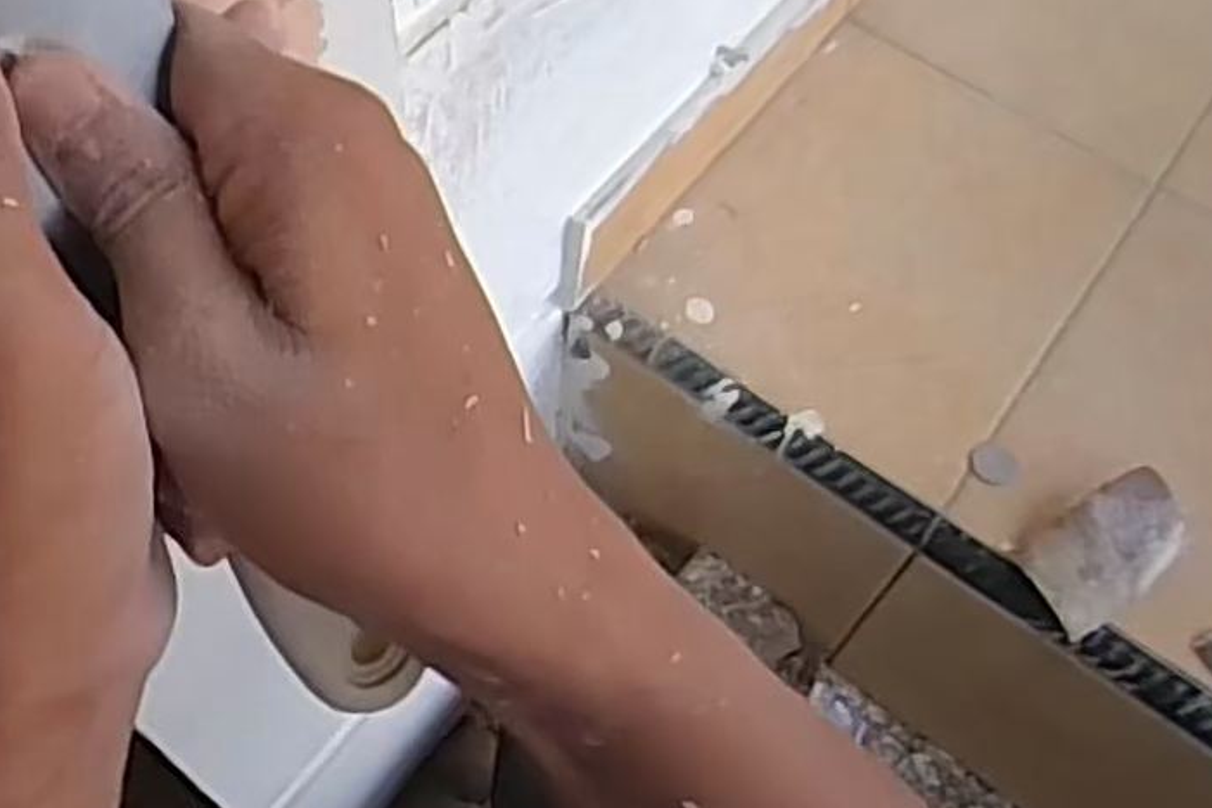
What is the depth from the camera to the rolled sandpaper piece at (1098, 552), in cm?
73.4
